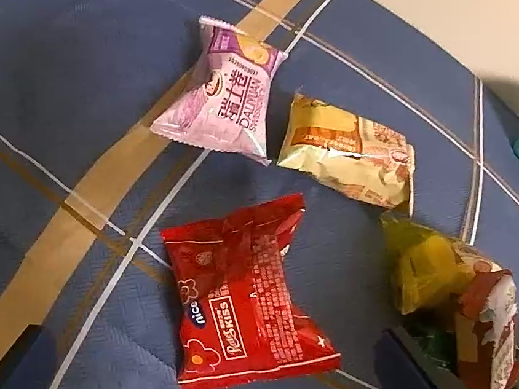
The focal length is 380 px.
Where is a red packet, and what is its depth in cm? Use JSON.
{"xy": [243, 330], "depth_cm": 14.9}
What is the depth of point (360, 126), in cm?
21.2
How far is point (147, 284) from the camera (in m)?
0.182
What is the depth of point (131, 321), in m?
0.174
